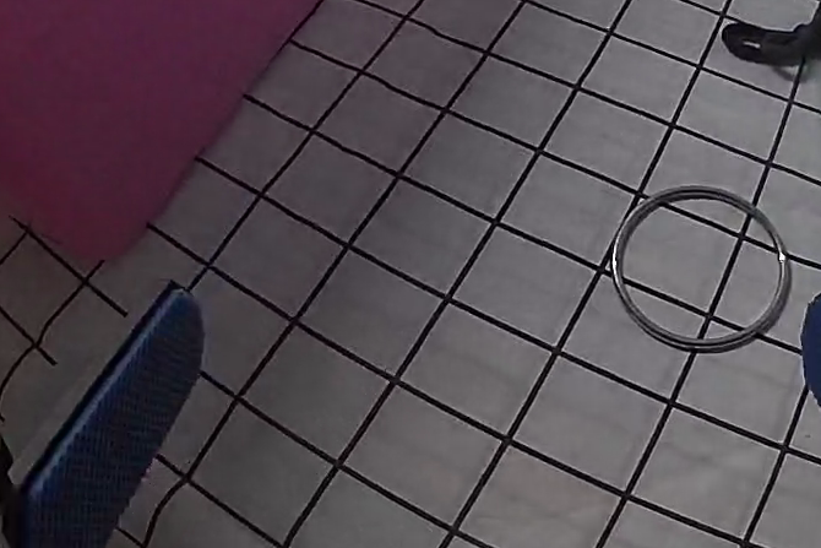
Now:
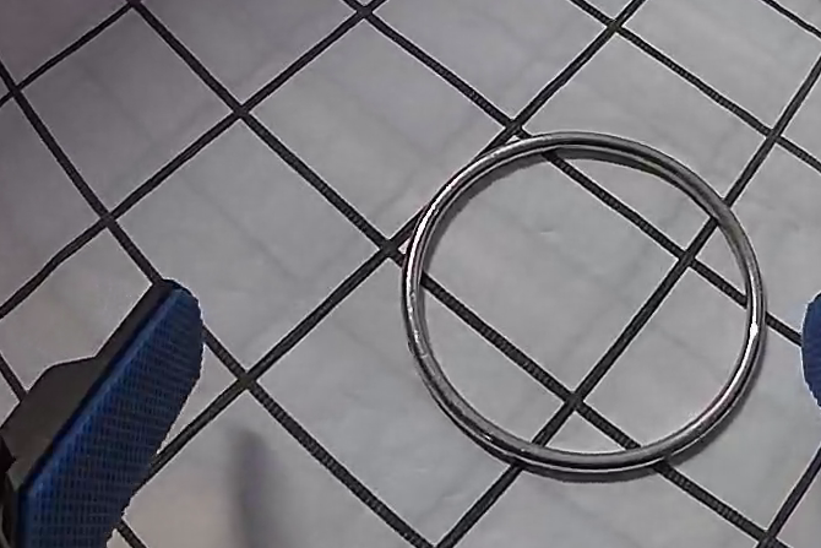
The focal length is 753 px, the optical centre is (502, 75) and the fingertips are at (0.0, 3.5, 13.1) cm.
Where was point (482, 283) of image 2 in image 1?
[649, 272]
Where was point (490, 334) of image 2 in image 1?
[661, 295]
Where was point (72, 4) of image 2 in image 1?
[356, 184]
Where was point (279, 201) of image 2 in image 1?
[537, 262]
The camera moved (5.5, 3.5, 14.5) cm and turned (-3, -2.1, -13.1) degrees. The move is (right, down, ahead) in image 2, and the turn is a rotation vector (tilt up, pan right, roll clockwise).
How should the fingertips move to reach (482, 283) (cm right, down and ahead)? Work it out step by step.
Match in image 1: (649, 272)
Lens distortion: small
With the camera's turn undone = (649, 272) rotated by (3, 2.1, 13.1) degrees = (632, 263)
Disparity in x = 632 - 482 = 150 px
Pixels from centre = 632 - 502 = 130 px
Depth = (focal length * move right - pixels from centre * move ahead) / disparity = (753 * 5.5 - 130 * 14.5) / 150 = (4141.5 - 1885) / 150 = 2256.5 / 150 = 15.0 cm
Right of the camera = (x - centre x) * depth / focal length = (482 - 502) * 15.0 / 753 = -0.4 cm
Down from the camera = (y - centre y) * depth / focal length = (283 - 75) * 15.0 / 753 = 4.1 cm
Offset = (right, down, depth) - fingertips = (-0.4, 4.1, 15.0) - (0.0, 3.5, 13.1) = (-0.4, 0.6, 1.9) cm
Would the fingertips close on that exact spot? no
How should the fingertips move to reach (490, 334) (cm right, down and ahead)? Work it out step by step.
Match in image 1: (661, 295)
Lens distortion: too large to triangulate
Estimated depth ≈ 13.6 cm
Right of the camera ≈ -0.2 cm
Down from the camera ≈ 4.9 cm
Offset = (right, down, depth) - fingertips = (-0.2, 4.9, 13.6) - (0.0, 3.5, 13.1) = (-0.2, 1.4, 0.5) cm
Would the fingertips close on that exact spot? maybe
